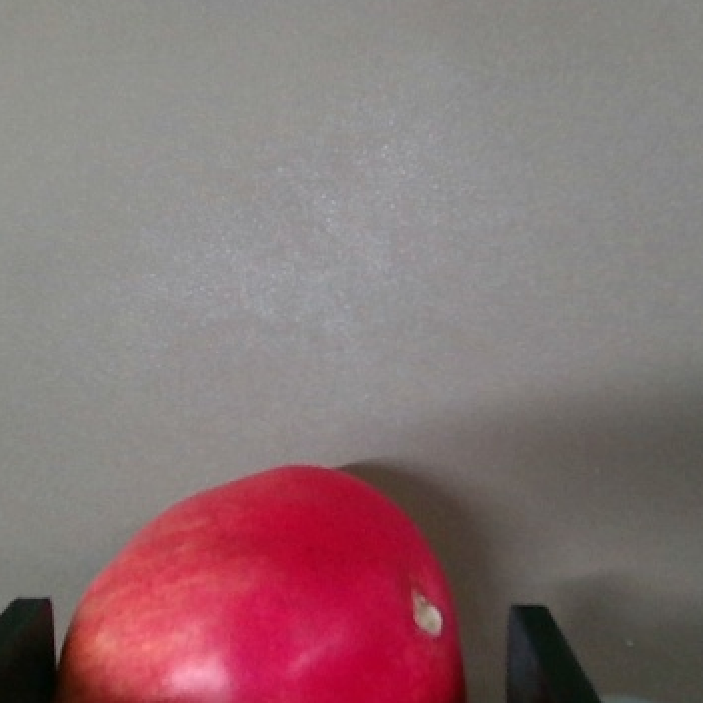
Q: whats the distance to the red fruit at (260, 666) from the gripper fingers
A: approximately 1.9 in
